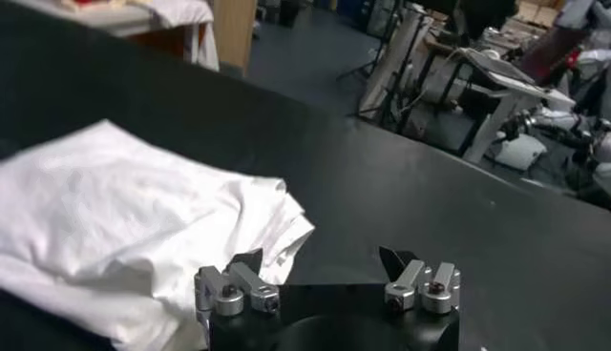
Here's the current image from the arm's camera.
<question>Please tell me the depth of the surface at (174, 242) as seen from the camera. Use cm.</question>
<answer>The depth is 24.5 centimetres.</answer>
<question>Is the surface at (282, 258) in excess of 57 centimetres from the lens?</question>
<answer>no</answer>
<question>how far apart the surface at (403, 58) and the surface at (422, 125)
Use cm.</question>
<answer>approx 69.5 centimetres</answer>
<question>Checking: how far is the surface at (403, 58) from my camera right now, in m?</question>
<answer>Around 2.282 metres.</answer>
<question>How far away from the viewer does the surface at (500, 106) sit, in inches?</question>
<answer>Depth: 58.7 inches.</answer>
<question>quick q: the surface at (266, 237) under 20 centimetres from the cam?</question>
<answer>no</answer>
